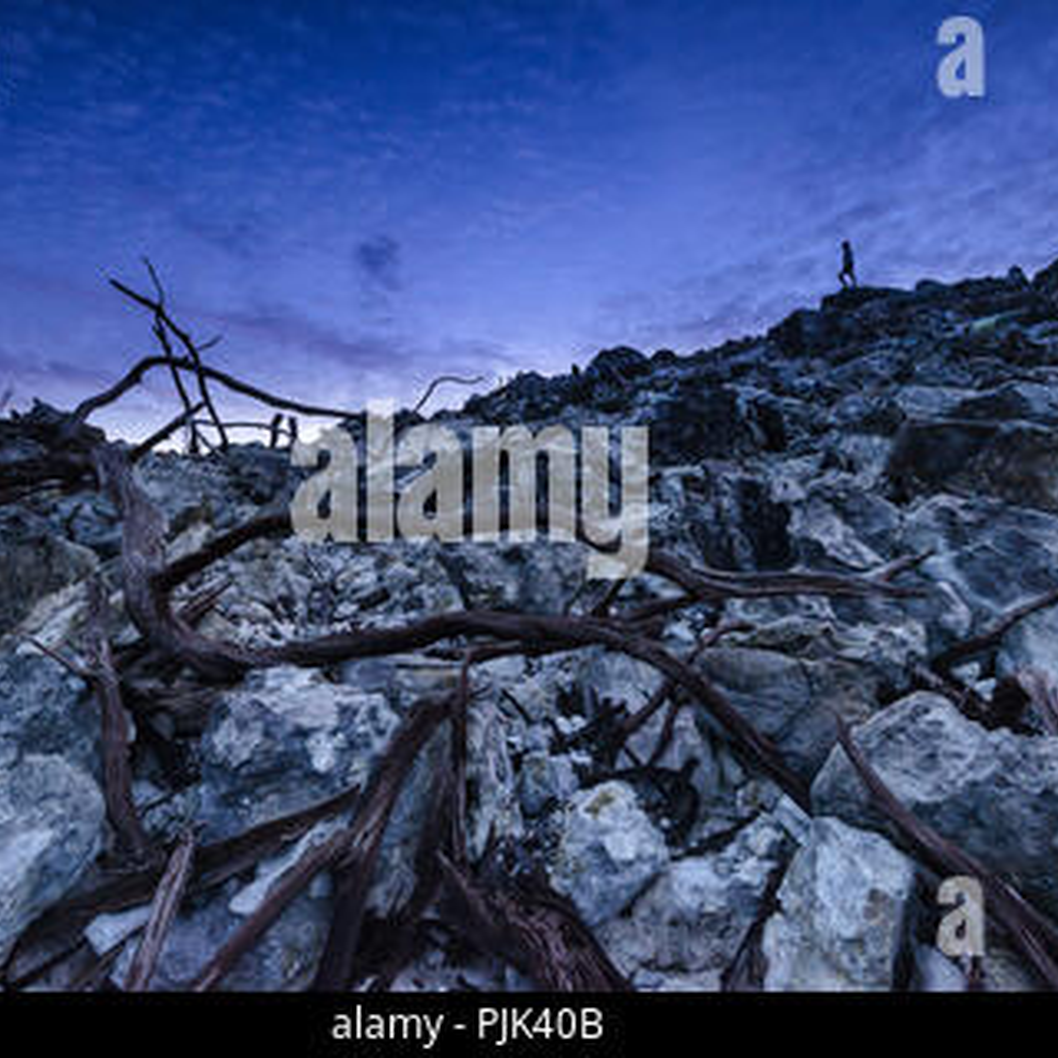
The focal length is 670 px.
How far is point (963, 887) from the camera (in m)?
1.021
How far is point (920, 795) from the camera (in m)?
1.122
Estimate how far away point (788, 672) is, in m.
1.406
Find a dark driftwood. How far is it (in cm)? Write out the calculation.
Location: (451, 626)
Opposite edges: (127, 580), (914, 593)
Size in pixels = sqrt((914 - 127)**2 + (593 - 580)**2) = 787 px
True size ~ 173.2 cm
Depth = focal length * true size / size in pixels = 670 * 173.2 / 787 = 147.5 cm
